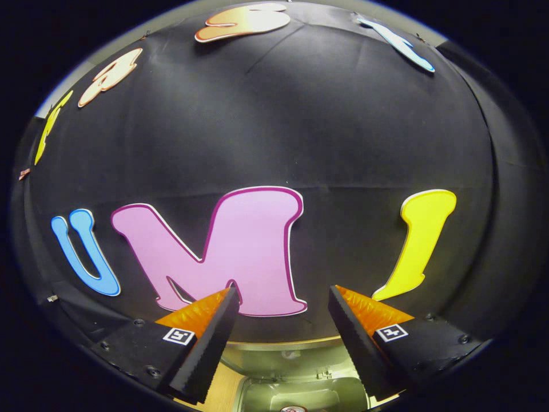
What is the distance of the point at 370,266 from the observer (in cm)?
28.0

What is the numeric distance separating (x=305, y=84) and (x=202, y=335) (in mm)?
308

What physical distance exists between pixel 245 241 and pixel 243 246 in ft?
0.037

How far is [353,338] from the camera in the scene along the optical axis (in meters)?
0.069

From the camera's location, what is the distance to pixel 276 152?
227 millimetres

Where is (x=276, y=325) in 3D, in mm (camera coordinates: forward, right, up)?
(326, 2, -297)

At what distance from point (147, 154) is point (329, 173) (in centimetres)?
27.2

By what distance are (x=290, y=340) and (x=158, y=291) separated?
0.353 metres

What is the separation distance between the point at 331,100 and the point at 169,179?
26.0cm

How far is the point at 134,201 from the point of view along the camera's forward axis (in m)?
0.242

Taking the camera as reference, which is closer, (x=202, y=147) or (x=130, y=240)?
(x=202, y=147)

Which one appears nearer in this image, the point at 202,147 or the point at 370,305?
the point at 370,305

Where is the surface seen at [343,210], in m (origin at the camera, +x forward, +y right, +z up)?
(0.248, 0.098, -0.006)

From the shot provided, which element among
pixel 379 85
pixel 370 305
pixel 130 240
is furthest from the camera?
pixel 130 240

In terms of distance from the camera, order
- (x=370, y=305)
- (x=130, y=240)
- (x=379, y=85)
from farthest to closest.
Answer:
(x=130, y=240) > (x=379, y=85) > (x=370, y=305)

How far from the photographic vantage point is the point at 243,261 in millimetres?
265

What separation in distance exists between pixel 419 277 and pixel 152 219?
55.9 centimetres

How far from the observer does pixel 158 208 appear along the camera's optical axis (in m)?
0.245

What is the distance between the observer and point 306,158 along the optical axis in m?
0.229

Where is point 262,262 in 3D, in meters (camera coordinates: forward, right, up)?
(0.266, -0.019, -0.096)

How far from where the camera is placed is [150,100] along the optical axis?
7.86 inches

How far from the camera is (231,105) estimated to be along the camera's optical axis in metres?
0.210
